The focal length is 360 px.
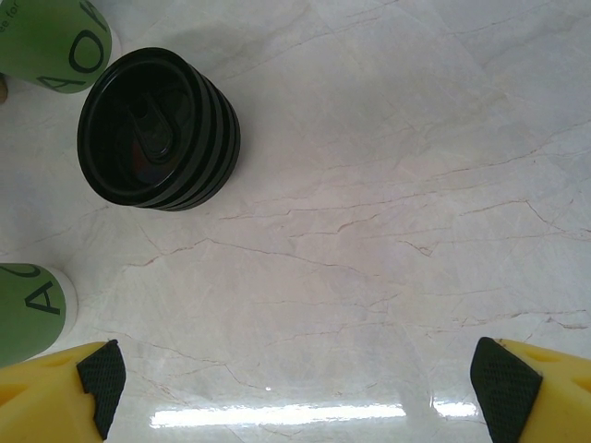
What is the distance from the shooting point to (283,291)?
240 mm

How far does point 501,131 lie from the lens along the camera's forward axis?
0.218 metres

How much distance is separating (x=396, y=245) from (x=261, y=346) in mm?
110

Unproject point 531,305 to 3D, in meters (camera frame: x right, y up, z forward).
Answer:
(0.141, -0.048, 0.211)

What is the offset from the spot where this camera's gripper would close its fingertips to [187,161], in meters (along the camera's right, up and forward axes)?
(-0.055, 0.067, 0.096)

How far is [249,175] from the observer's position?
247 millimetres

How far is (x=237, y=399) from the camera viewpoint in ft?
0.798

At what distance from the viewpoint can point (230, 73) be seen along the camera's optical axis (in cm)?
25.2

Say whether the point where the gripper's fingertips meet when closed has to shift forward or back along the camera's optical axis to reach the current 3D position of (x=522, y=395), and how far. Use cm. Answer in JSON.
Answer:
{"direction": "back", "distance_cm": 1.9}

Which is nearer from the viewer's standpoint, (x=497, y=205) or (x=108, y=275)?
(x=497, y=205)

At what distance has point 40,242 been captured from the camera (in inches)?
10.94

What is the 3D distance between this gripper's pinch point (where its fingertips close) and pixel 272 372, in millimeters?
160

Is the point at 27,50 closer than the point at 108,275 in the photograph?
Yes

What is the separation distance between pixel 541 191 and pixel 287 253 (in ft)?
0.517

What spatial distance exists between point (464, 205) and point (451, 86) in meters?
0.075

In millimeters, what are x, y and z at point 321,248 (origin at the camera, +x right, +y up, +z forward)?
(20, -17, 236)

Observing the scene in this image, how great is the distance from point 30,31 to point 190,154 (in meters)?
0.113

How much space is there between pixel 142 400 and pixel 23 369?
212mm

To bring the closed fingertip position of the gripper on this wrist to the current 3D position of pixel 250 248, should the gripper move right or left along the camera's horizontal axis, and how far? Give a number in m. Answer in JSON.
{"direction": "left", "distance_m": 0.029}

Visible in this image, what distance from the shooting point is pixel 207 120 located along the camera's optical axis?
191mm

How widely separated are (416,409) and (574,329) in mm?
102

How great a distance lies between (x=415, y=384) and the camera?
22.2 cm

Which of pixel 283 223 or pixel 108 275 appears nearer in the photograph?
pixel 283 223

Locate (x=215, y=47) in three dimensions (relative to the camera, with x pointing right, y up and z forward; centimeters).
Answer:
(-5.3, 12.4, 25.5)

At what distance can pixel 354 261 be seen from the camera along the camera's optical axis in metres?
0.232
